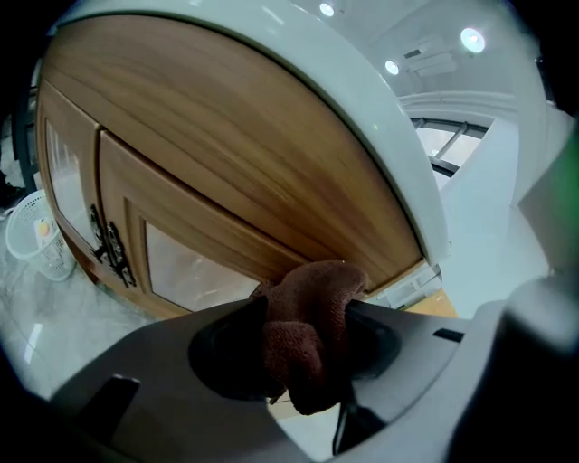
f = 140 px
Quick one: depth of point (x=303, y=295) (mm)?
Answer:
Somewhere near 91 mm.
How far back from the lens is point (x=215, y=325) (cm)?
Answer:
Looks like 5.8 cm.
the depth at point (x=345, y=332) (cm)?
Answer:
Close to 6.9 cm.
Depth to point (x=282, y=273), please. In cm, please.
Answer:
10.6 cm or so.
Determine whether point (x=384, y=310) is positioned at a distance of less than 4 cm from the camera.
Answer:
No.
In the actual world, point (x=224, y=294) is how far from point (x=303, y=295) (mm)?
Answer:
The distance is about 92 mm.
